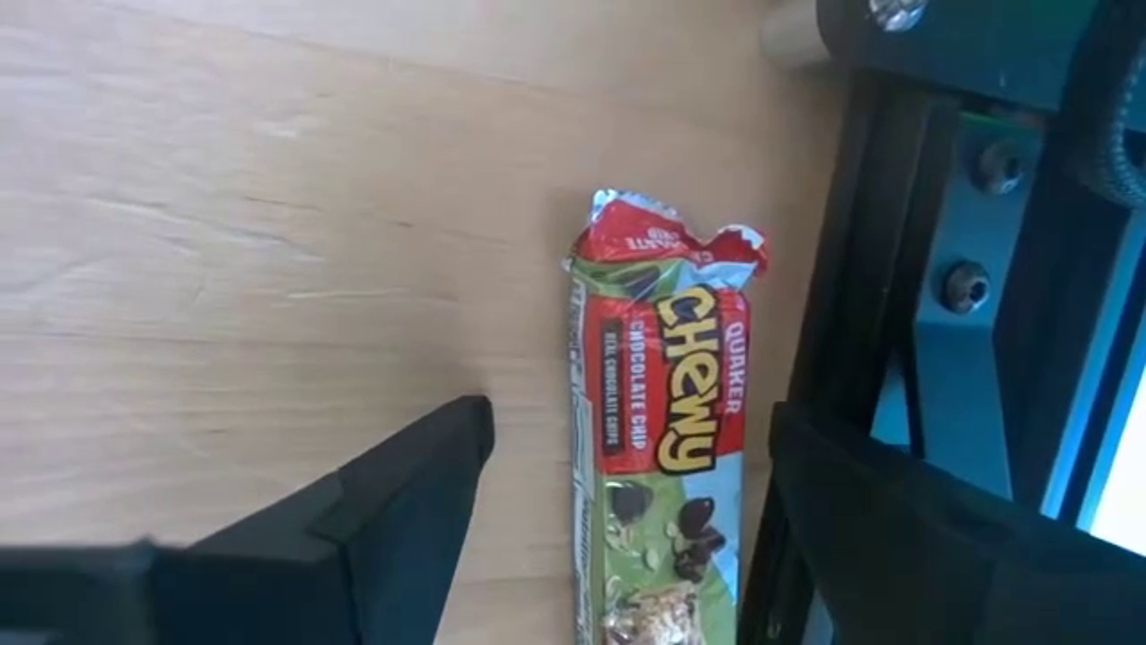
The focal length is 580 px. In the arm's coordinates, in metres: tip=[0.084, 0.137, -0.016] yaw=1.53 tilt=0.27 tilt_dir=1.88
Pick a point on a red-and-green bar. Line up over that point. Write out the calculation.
Red-and-green bar: pixel (654, 395)
Where the gripper would land: (628, 419)
Gap right in the image ≈ 0.002 m
Gap up in the image ≈ 0.008 m
Image right, in the arm's axes = (cos(yaw), sin(yaw)) = (cos(1.53), sin(1.53)) = (0.041, 0.999)
Image up, in the arm's axes = (-sin(yaw), cos(yaw)) = (-0.999, 0.041)
Move = gap right · image right + gap up · image up = 0.002 · (0.041, 0.999) + 0.008 · (-0.999, 0.041) = (-0.008, 0.002) m
New position = tip + move = (0.084, 0.137) + (-0.008, 0.002) = (0.076, 0.139) m
Distance to move = √((-0.008)² + 0.002²) = 0.008 m
Lined up before the move (within 0.02 m)? 0.008 < 0.02, so yes
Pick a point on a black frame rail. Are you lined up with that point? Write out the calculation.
Black frame rail: pixel (897, 251)
Where the gripper would land: (628, 419)
Gap right in the image ≈ 0.041 m
Gap up in the image ≈ 0.033 m
Image right, in the arm's axes = (cos(yaw), sin(yaw)) = (cos(1.53), sin(1.53)) = (0.041, 0.999)
Image up, in the arm's axes = (-sin(yaw), cos(yaw)) = (-0.999, 0.041)
Move = gap right · image right + gap up · image up = 0.041 · (0.041, 0.999) + 0.033 · (-0.999, 0.041) = (-0.031, 0.042) m
New position = tip + move = (0.084, 0.137) + (-0.031, 0.042) = (0.053, 0.179) m
Distance to move = √((-0.031)² + 0.042²) = 0.052 m
Lined up (within 0.02 m)? 0.052 ≥ 0.02, so no
